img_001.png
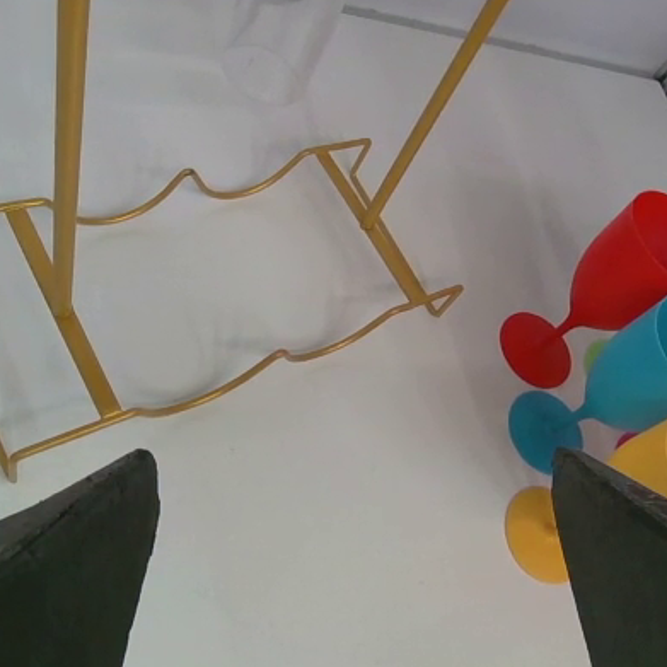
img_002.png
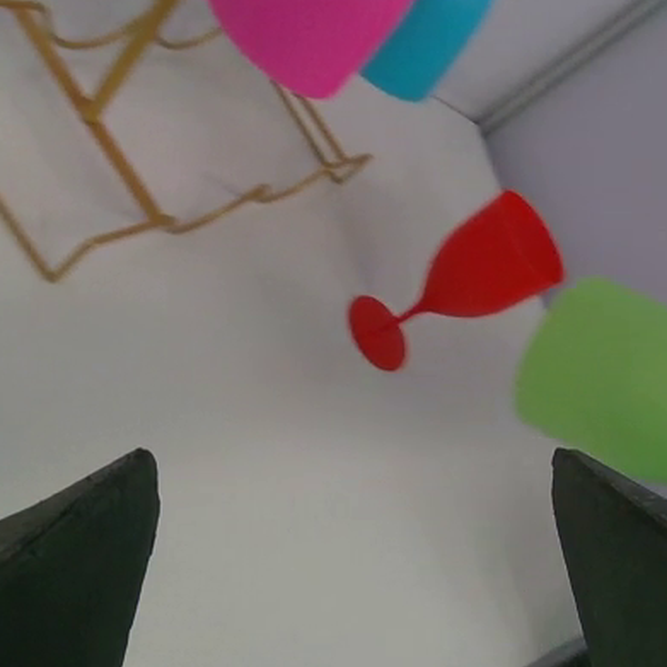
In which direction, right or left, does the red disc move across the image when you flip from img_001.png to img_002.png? left
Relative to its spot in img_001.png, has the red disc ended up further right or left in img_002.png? left
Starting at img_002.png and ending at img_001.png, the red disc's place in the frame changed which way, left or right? right
